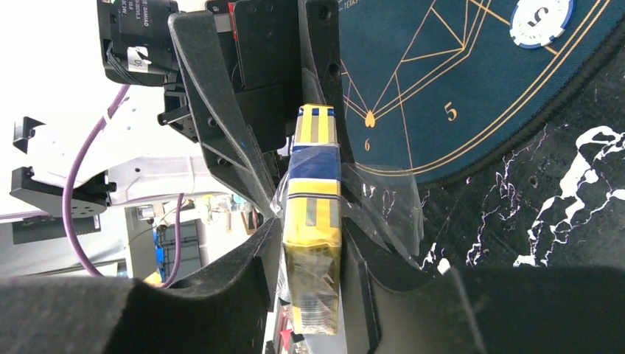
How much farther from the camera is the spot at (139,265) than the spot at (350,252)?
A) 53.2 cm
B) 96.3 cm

B)

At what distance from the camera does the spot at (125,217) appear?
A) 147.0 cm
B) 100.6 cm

B)

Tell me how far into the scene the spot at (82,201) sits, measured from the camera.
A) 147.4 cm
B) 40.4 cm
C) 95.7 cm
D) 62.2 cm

B)

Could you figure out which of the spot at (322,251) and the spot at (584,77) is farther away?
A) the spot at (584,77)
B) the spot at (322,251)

A)

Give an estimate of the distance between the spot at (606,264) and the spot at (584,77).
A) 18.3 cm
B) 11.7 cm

B)

